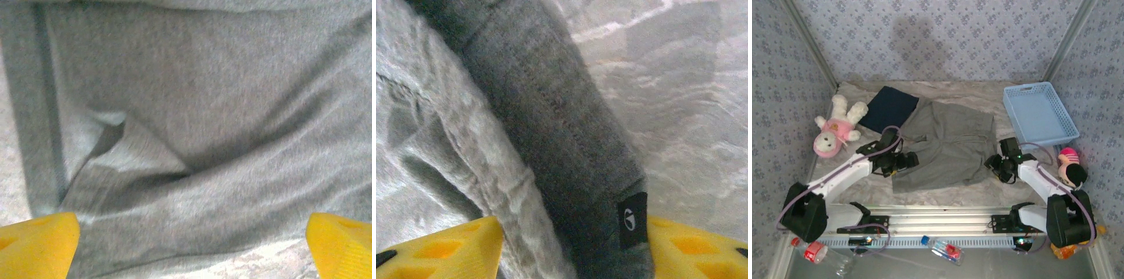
1. How far above or below the gripper's pointing line is the black label at x=632, y=212 in the wrist camera image? [cm]
up: 0.6 cm
2. How far do I shift left or right to line up with the black label at x=632, y=212? [cm]
right: 2.7 cm
